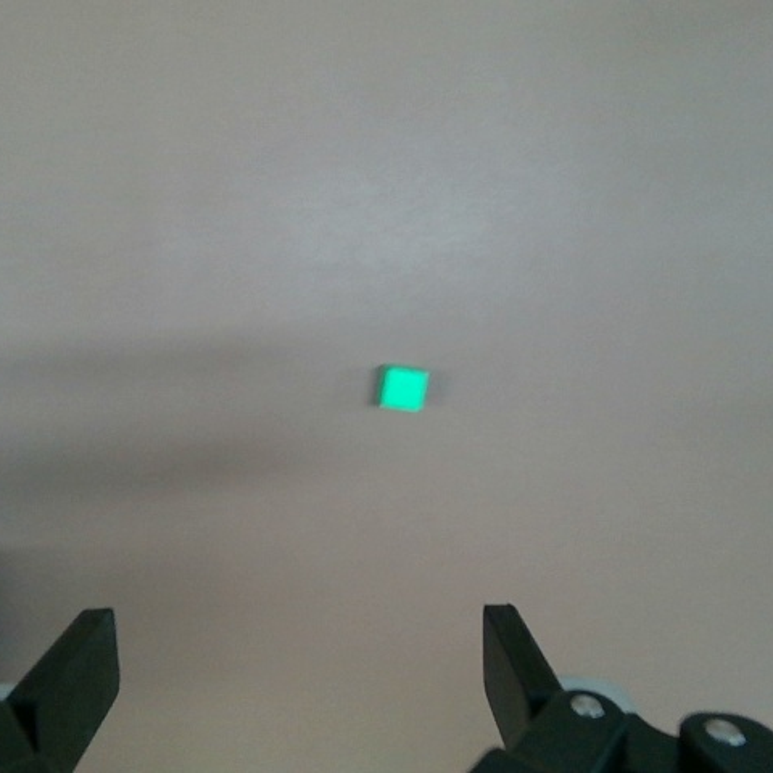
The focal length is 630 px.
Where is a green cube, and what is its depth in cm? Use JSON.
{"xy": [400, 385], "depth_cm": 56.7}
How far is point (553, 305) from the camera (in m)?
0.60
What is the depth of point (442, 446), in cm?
61.4
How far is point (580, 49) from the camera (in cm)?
55.7
